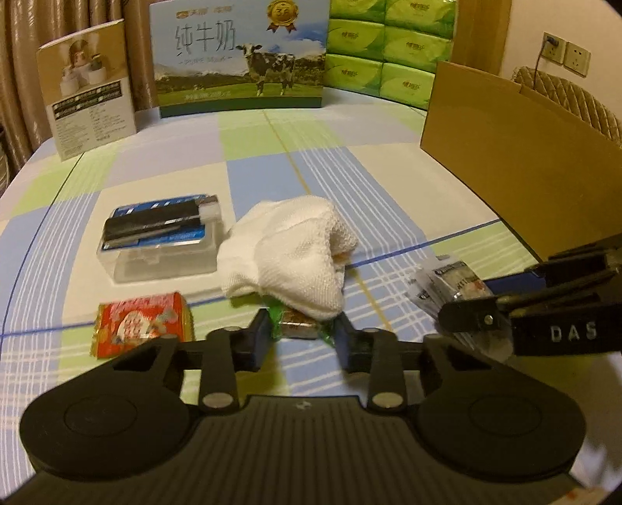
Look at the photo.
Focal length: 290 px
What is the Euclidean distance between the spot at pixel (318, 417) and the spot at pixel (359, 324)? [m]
0.117 m
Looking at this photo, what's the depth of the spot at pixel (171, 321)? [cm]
15.2 cm
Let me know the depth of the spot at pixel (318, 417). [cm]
5.6 cm
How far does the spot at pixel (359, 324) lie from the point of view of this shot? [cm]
16.9 cm
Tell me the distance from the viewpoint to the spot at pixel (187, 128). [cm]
36.4 cm
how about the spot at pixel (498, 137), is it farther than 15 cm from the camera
yep
